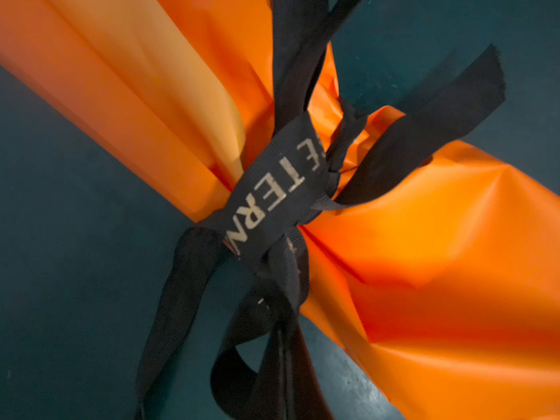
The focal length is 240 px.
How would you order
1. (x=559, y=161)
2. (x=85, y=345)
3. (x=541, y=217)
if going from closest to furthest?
1. (x=541, y=217)
2. (x=559, y=161)
3. (x=85, y=345)

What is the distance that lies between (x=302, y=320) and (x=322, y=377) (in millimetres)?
34

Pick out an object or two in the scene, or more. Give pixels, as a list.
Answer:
- black ribbon (271, 196)

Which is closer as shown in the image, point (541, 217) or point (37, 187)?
point (541, 217)

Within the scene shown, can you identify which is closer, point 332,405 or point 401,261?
point 401,261

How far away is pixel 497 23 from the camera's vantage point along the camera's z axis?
137 mm

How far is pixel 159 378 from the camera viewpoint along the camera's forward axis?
16.0cm

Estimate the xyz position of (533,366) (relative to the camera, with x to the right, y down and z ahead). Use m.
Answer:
(0.086, 0.049, 0.079)

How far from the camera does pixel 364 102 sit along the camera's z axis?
145 millimetres

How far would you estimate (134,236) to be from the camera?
0.538 ft

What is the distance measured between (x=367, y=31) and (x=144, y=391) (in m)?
0.263

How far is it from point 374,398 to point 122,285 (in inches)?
6.92

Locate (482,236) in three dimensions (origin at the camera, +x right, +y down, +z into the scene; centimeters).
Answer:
(8.7, 1.0, 9.9)

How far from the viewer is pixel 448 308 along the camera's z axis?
0.097 meters

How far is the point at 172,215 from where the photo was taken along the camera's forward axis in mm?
161

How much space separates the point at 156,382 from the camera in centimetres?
16.0

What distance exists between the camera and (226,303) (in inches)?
6.13

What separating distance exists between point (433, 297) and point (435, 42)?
14.1 cm
